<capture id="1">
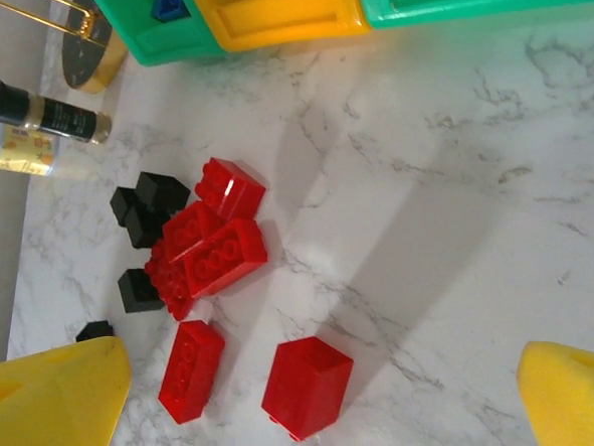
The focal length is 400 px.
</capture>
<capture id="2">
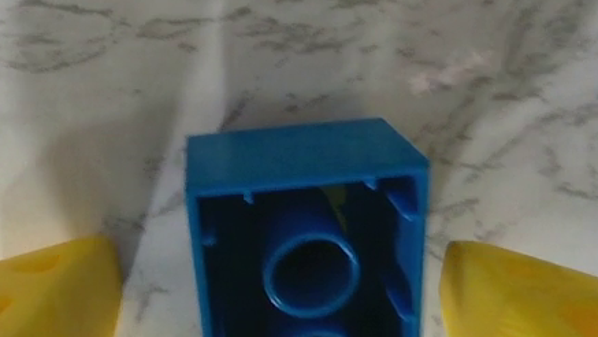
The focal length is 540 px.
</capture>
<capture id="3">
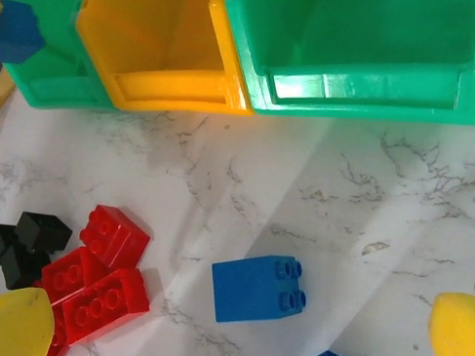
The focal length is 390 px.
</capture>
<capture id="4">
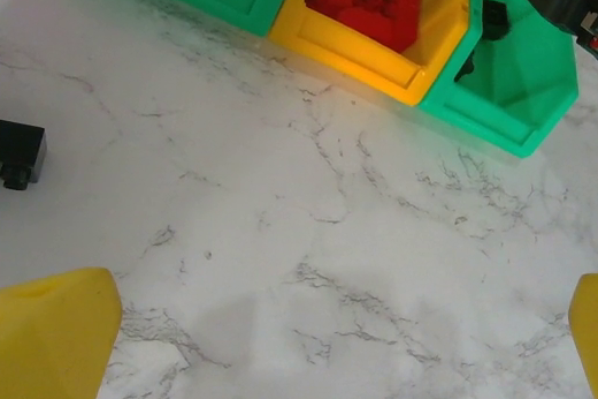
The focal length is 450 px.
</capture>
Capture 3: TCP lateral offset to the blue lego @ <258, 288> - 0.9 cm to the right
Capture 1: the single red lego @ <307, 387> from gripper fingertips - 12.0 cm
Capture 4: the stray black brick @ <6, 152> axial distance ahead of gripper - 9.8 cm
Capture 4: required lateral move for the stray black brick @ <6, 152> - left
